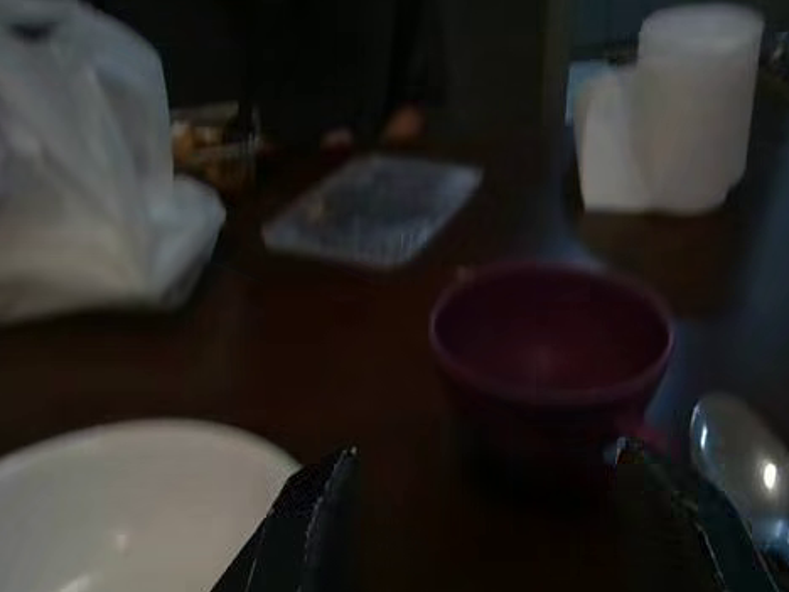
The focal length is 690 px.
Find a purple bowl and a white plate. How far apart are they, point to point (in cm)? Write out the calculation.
Purple bowl: at (550, 349), depth ≈ 30.7 cm
White plate: at (51, 577), depth ≈ 24.1 cm
Difference across the image ≈ 20.5 cm
Depth difference = 30.7 - 24.1 = 6.6 cm
Total distance = sqrt(difference across the image^2 + depth difference^2) = sqrt(20.5^2 + 6.6^2) = 21.5 cm
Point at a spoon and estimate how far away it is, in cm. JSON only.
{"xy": [737, 451], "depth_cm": 26.4}
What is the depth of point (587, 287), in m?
0.30
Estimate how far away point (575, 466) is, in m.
0.25
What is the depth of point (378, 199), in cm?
52.1
